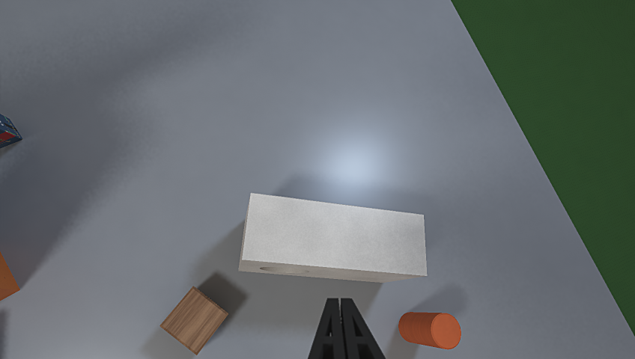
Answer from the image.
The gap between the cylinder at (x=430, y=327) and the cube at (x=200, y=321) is 137 mm.
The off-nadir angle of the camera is 24°.
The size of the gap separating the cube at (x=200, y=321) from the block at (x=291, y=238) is 28 mm.
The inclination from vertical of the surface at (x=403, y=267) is 90°.
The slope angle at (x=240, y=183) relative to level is 0°.
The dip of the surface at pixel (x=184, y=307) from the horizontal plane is 1°.
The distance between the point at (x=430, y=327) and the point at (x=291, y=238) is 118 mm.
